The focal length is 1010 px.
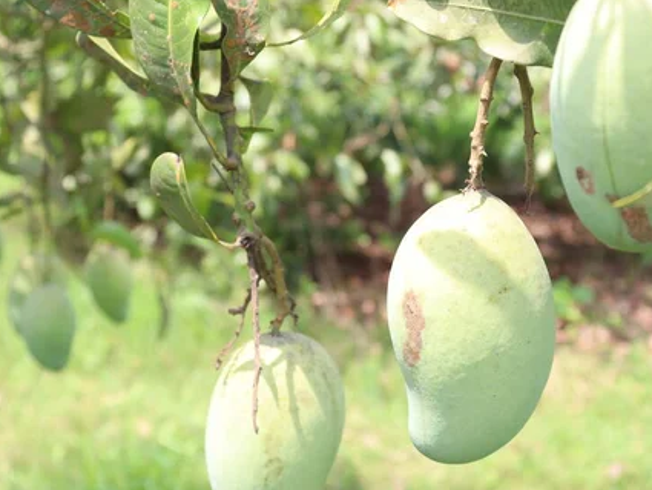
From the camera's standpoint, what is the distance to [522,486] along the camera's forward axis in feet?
7.48

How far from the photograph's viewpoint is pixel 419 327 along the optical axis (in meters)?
0.47

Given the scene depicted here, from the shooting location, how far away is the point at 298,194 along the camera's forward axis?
3.35m

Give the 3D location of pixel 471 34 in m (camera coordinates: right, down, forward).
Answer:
(0.06, -0.09, 0.45)

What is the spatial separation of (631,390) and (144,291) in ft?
5.20

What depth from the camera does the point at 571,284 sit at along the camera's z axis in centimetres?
364

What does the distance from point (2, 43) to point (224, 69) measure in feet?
2.82

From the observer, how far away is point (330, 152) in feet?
9.42

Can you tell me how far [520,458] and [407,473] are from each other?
0.90ft

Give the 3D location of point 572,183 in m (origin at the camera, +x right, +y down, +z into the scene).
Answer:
(0.09, -0.02, 0.38)

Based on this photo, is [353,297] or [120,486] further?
[353,297]

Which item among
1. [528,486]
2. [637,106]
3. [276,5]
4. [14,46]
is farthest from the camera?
[528,486]

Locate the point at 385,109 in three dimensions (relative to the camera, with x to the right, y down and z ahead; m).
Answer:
(0.18, -0.40, 2.99)

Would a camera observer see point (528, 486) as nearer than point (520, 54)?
No

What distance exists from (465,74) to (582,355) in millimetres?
1014

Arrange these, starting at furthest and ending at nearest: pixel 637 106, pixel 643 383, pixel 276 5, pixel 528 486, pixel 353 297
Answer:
pixel 353 297 → pixel 643 383 → pixel 528 486 → pixel 276 5 → pixel 637 106

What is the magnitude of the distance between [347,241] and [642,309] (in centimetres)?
104

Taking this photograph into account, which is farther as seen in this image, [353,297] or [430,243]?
[353,297]

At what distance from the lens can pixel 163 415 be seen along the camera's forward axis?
101 inches

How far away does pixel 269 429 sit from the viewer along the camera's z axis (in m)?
0.57

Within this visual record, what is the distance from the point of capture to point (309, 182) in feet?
11.4

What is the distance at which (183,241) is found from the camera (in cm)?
345

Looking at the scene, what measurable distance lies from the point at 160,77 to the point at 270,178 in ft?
7.03
